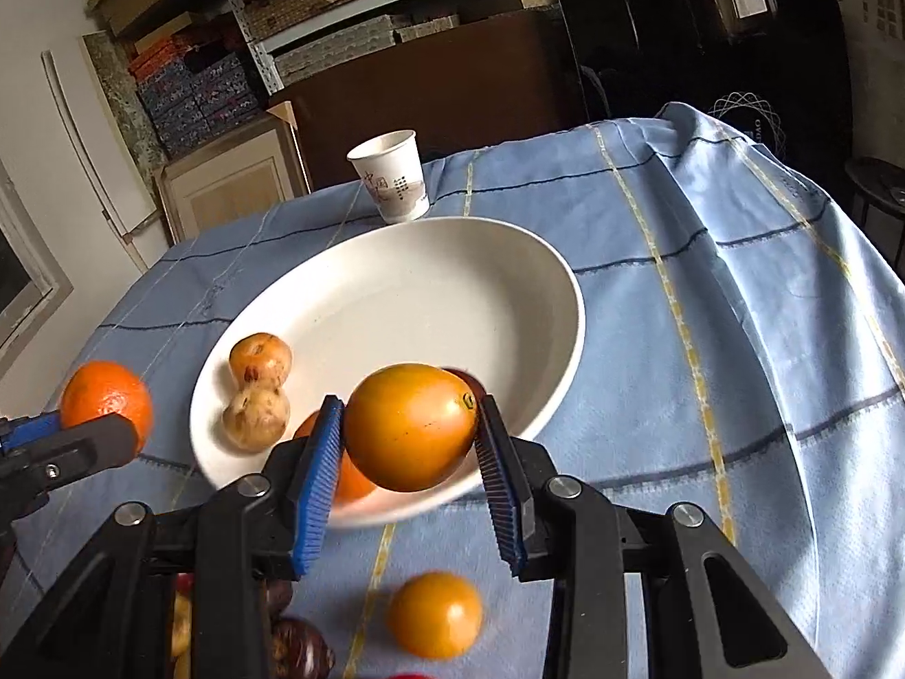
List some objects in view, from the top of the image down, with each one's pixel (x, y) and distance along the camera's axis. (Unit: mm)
- patterned storage box: [376, 34]; 1092 mm
- white paper cup: [389, 166]; 400 mm
- white plate: [492, 301]; 284 mm
- brown potato: [258, 416]; 224 mm

